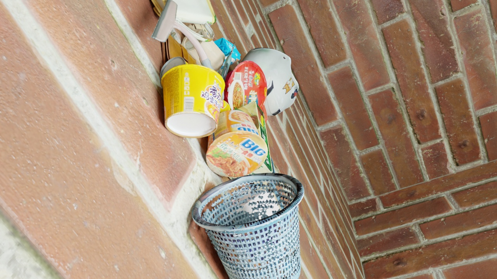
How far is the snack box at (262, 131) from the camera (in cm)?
102.2
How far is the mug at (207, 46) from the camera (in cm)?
102.1
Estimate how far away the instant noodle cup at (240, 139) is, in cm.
89.4
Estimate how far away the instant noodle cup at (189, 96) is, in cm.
75.7
